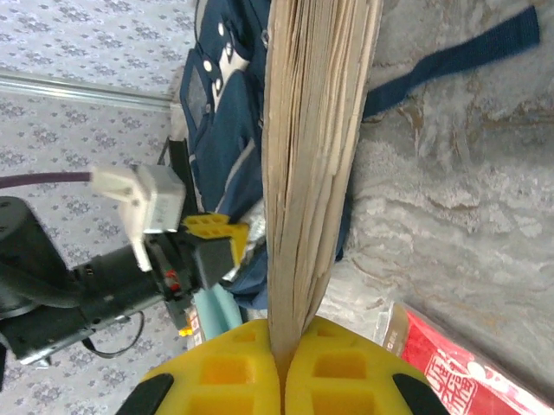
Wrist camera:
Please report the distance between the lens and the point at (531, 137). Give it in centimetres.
Approximately 20.7 centimetres.
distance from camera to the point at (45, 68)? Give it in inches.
Approximately 30.3 inches.
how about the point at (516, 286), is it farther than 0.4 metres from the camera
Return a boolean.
False
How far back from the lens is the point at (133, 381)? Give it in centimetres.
Approximately 79.5 centimetres.
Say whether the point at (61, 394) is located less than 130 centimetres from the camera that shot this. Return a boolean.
True
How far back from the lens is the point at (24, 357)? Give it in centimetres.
Approximately 23.8 centimetres.
